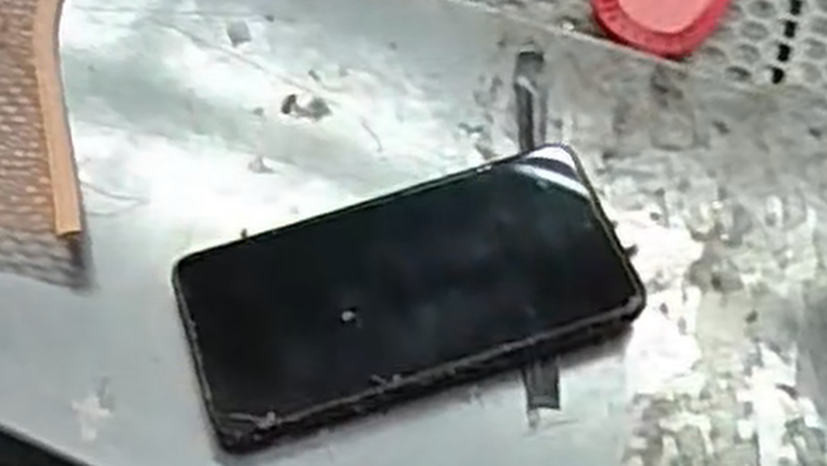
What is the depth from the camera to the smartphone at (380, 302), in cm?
42.4
